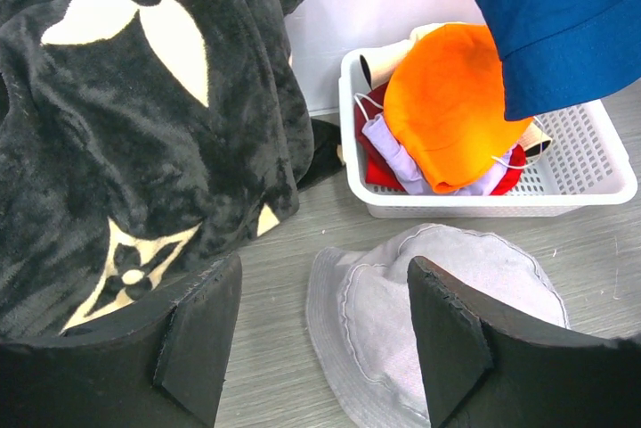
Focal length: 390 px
In standard image pixel coordinates, would the check x(the orange hat at x=447, y=124) < x(the blue hat at x=579, y=46) pass? -> yes
Scanning this photo from top to bottom, which do you reach first, the grey hat at x=358, y=298 or the blue hat at x=579, y=46? -> the blue hat
Swiping on a touchscreen showing this image from the blue hat at x=579, y=46 straight over to the orange hat at x=447, y=124, would the swipe go right or left? -> left
A rope from the camera is just long enough to reach the orange hat at x=447, y=124. Would it reach the grey hat at x=358, y=298 too? -> yes
